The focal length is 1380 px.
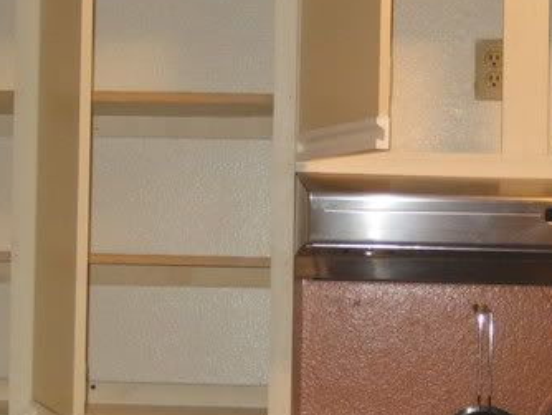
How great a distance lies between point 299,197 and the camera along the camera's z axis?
2305 mm

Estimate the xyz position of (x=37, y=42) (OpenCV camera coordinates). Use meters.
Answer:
(-0.42, -0.29, 2.44)

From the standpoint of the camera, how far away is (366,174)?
2.30 metres

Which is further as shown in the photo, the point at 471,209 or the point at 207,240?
the point at 207,240

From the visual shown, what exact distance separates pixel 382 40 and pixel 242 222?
775 mm

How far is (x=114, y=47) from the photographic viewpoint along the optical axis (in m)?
2.73

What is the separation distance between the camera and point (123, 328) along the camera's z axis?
2.73 meters

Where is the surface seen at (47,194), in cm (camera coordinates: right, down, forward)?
(-39, -2, 233)

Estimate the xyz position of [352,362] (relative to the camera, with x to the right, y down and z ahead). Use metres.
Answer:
(0.15, 0.30, 2.67)

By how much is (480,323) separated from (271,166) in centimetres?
53

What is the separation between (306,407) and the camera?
2668mm

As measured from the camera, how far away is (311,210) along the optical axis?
2196 millimetres

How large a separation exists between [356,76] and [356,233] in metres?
0.25

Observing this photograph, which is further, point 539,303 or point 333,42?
point 539,303

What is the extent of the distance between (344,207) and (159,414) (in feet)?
1.85

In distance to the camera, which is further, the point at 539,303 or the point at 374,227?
the point at 539,303

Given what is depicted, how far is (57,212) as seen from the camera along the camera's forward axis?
223 cm

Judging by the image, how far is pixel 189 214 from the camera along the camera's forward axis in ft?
8.91

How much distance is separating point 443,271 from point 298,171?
0.34 metres

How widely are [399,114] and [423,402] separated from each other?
0.56m

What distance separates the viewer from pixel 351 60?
7.02ft
